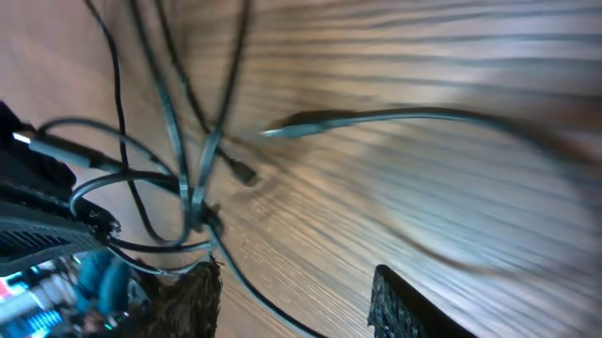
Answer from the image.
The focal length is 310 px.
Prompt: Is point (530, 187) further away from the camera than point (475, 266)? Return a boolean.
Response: false

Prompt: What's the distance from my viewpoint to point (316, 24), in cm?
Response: It's 14.1 cm away.

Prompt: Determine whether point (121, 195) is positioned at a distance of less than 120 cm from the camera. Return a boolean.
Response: true

